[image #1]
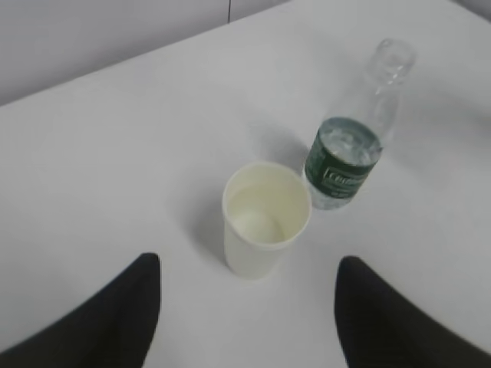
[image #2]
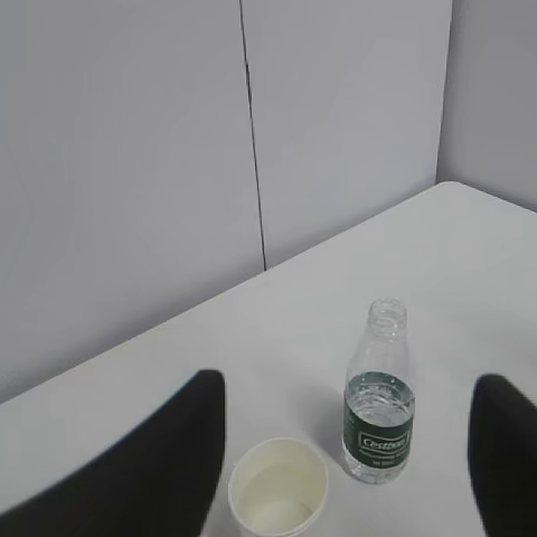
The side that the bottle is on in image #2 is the right.
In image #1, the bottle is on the right.
